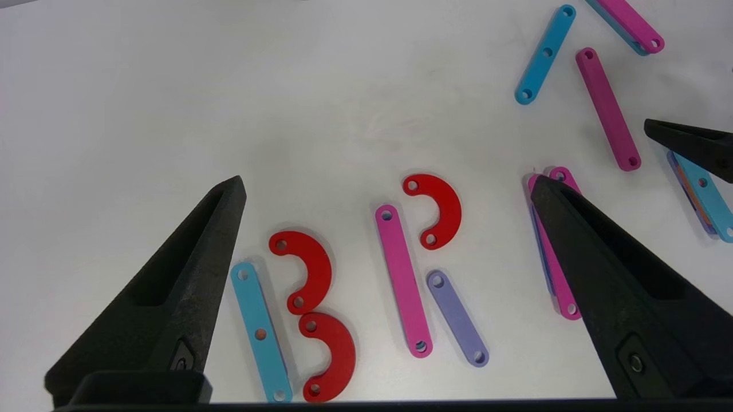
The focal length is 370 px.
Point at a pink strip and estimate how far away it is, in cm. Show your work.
Pixel: (416, 329)
Edges: (384, 205), (423, 357)
Span in pixels = √((423 - 384)² + (357 - 205)²) = 157 px
True span ≈ 13.2 cm
Depth = focal length · true span / span in pixels = 370 · 13.2 / 157 = 31.1 cm
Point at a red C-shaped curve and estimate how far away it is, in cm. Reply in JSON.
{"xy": [291, 242], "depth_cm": 31.5}
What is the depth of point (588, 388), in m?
0.317
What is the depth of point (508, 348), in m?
0.318
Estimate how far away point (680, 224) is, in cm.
34.4
